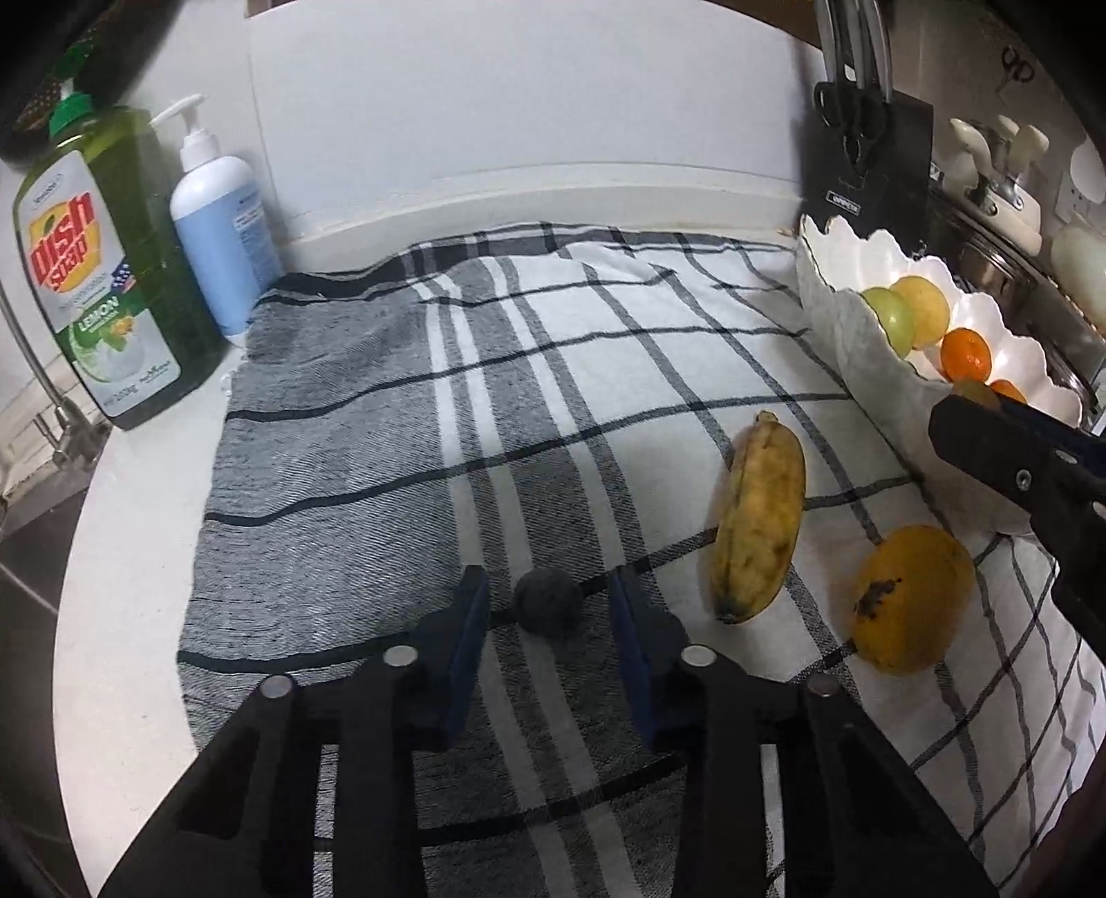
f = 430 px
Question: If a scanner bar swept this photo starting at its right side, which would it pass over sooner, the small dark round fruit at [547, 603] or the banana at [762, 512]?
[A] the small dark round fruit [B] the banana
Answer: B

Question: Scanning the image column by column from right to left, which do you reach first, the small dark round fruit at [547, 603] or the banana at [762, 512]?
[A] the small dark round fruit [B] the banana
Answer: B

